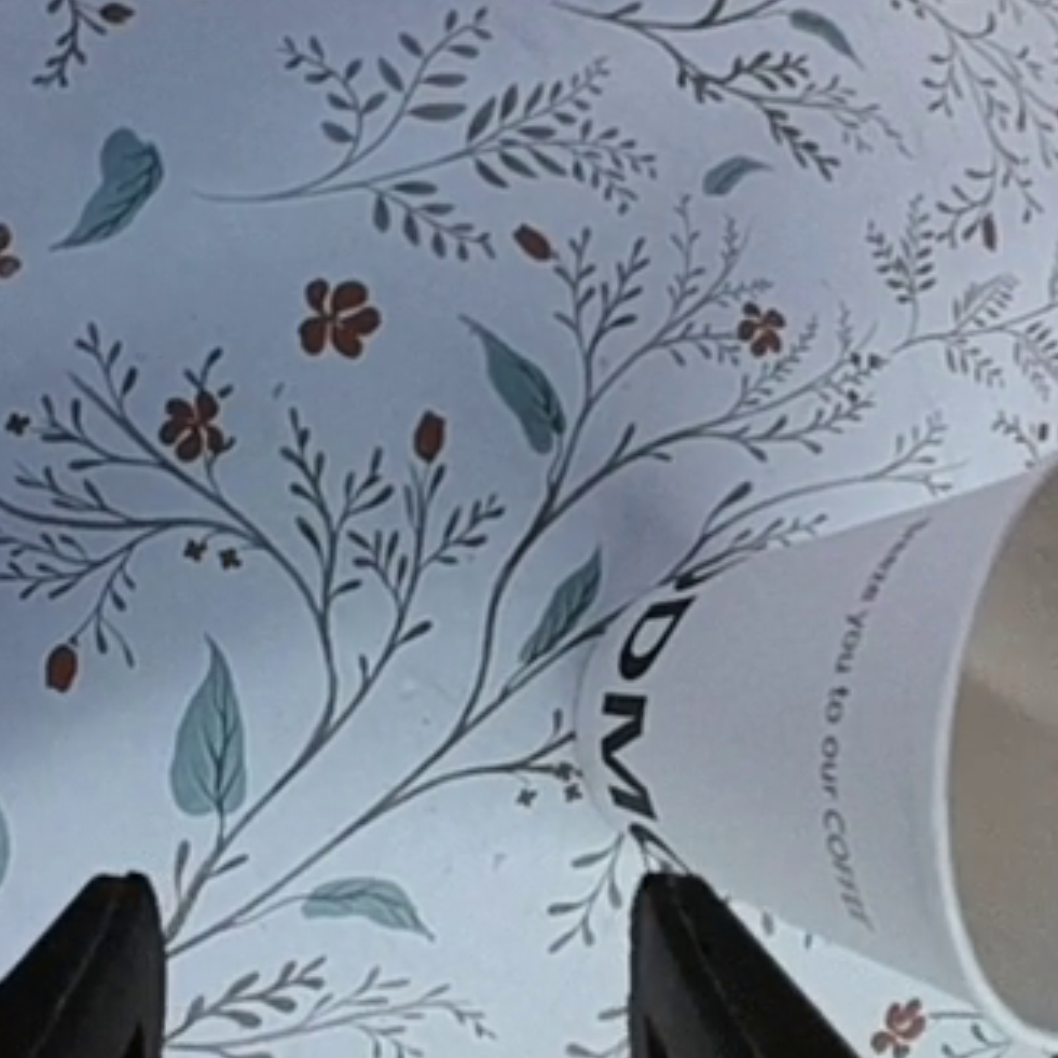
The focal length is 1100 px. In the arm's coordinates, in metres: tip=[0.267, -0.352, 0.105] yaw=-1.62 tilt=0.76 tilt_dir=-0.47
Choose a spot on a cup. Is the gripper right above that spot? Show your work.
Cup: at (946, 732)
Going straight down, the gripper lands at: (194, 782)
Error right in the image ≈ 0.064 m
Error up in the image ≈ 0.013 m
Image right, in the arm's axes = (cos(yaw), sin(yaw)) = (cos(-1.62), sin(-1.62)) = (-0.049, -0.999)
Image up, in the arm's axes = (-sin(yaw), cos(yaw)) = (0.999, -0.049)
Move = error right × image right + error up × image up = 0.064 × (-0.049, -0.999) + 0.013 × (0.999, -0.049) = (0.010, -0.065) m
Goal = tip + move = (0.267, -0.352) + (0.010, -0.065) = (0.277, -0.417) m
Length of the move = √(0.010² + (-0.065)²) = 0.066 m
Lined up (within 0.02 m)? 0.066 ≥ 0.02, so no
